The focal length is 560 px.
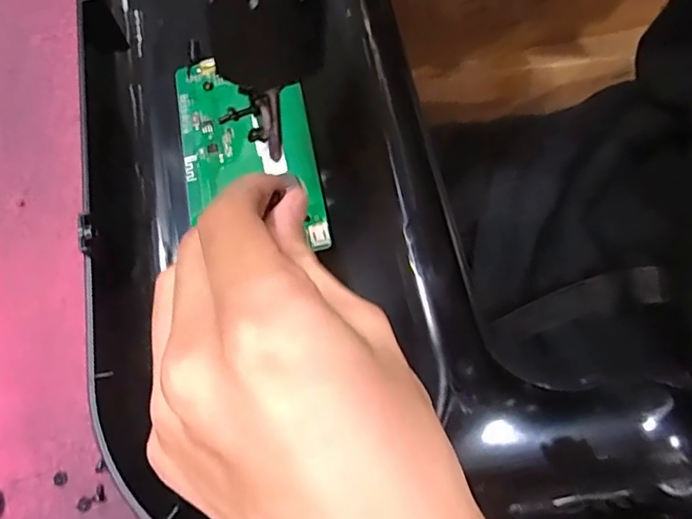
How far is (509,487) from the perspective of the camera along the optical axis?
8.34 inches

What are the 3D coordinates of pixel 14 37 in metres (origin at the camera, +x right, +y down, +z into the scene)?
(-0.189, -0.126, 0.291)

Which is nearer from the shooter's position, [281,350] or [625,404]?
[281,350]

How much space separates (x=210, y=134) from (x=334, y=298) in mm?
127

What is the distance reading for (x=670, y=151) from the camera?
15.13 inches

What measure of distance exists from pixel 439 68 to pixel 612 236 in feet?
1.806

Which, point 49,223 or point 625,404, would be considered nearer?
point 625,404

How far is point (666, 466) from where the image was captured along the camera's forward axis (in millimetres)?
214

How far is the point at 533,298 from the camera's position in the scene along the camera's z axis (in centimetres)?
41.8

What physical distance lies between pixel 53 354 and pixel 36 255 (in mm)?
50

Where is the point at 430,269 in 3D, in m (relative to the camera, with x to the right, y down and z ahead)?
(0.034, 0.004, 0.247)

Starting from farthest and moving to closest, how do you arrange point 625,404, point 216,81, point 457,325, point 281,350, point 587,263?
1. point 587,263
2. point 216,81
3. point 457,325
4. point 625,404
5. point 281,350

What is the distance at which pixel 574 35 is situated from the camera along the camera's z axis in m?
0.898

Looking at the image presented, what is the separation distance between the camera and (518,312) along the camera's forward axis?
41.5cm

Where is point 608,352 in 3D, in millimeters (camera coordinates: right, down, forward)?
(165, 59, 397)

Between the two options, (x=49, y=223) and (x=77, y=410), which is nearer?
(x=77, y=410)

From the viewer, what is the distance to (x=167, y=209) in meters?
0.256

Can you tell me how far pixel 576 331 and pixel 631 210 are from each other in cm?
8.7

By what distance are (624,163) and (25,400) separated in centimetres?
38.4

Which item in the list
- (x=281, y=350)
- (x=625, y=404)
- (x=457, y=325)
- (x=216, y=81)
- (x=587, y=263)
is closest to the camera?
(x=281, y=350)

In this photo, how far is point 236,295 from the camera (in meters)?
0.132

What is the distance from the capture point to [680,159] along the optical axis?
1.245 feet
